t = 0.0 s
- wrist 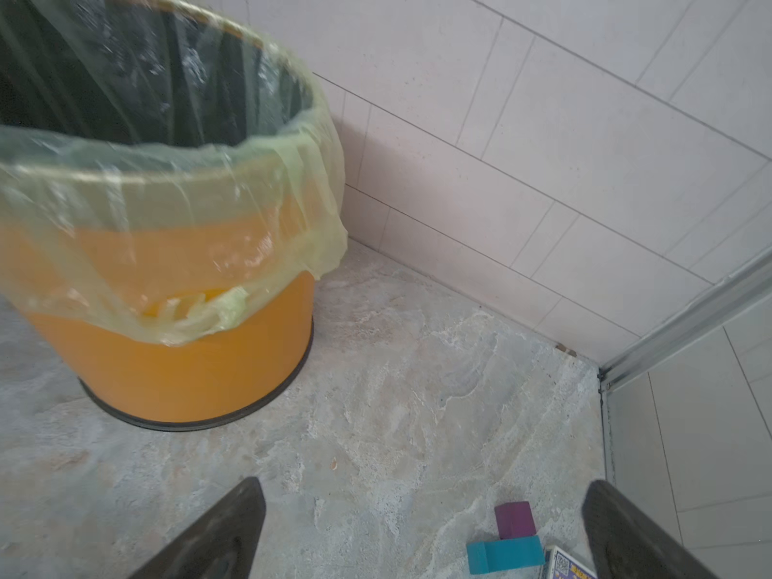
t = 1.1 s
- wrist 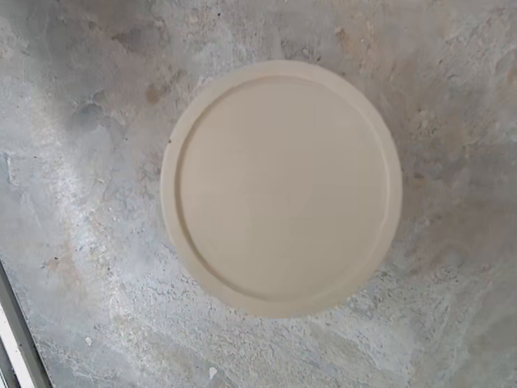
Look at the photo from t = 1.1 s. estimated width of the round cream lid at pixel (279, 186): 8.1 centimeters
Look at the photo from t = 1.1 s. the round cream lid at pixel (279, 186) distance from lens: 16.1 centimeters
